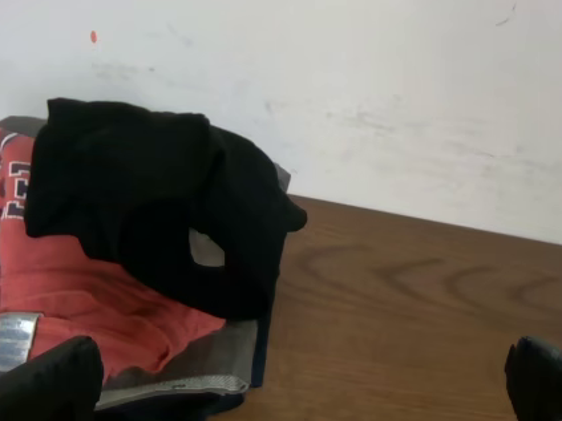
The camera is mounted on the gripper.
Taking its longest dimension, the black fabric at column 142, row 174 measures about 19.2 cm.
